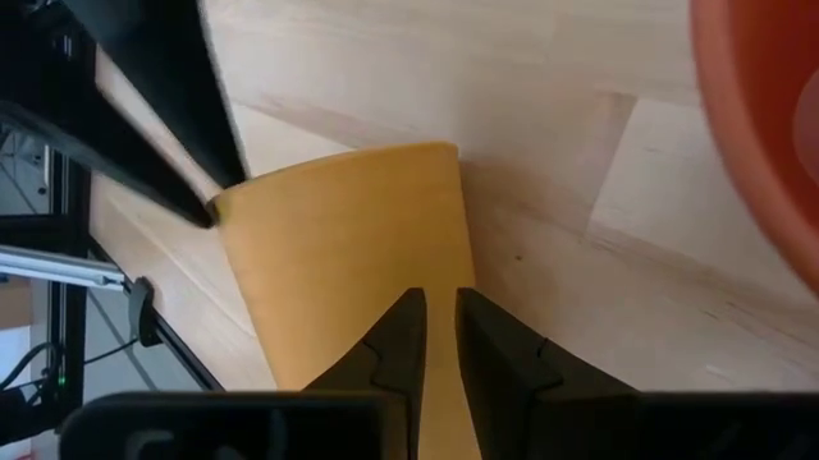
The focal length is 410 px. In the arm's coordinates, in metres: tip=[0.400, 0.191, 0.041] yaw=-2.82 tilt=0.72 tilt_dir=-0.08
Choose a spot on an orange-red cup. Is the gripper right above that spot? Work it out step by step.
Orange-red cup: pixel (768, 141)
Where the gripper would land: (526, 272)
Offset right in the picture ≈ 0.064 m
Offset up in the picture ≈ 0.042 m
Picture right, in the arm's axes = (cos(yaw), sin(yaw)) = (cos(-2.82), sin(-2.82)) = (-0.949, -0.316)
Picture up, in the arm's axes = (-sin(yaw), cos(yaw)) = (0.316, -0.949)
Move = offset right × picture right + offset up × picture up = 0.064 × (-0.949, -0.316) + 0.042 × (0.316, -0.949) = (-0.047, -0.060) m
New position = tip + move = (0.400, 0.191) + (-0.047, -0.060) = (0.353, 0.131) m
Length of the move = √((-0.047)² + (-0.060)²) = 0.076 m
Lined up (within 0.02 m)? 0.076 ≥ 0.02, so no
